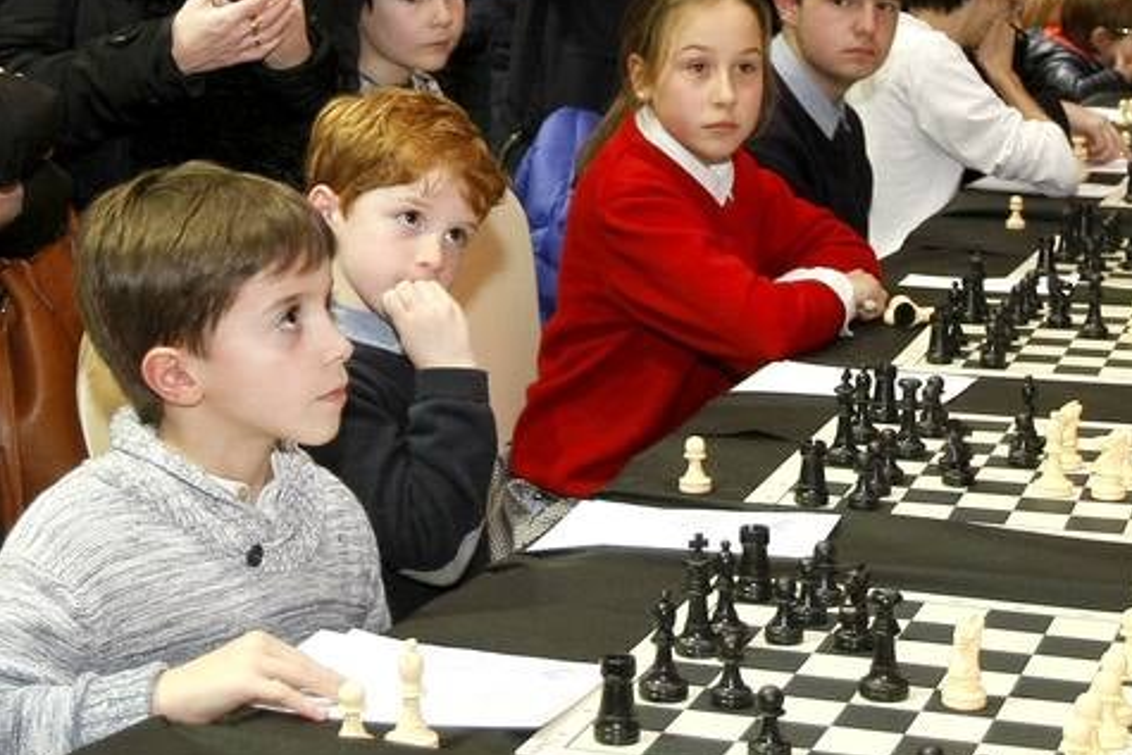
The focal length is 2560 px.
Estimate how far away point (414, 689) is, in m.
1.749
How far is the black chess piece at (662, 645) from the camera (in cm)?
188.7
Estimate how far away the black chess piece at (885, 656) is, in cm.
187.5
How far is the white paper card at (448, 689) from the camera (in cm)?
185.2
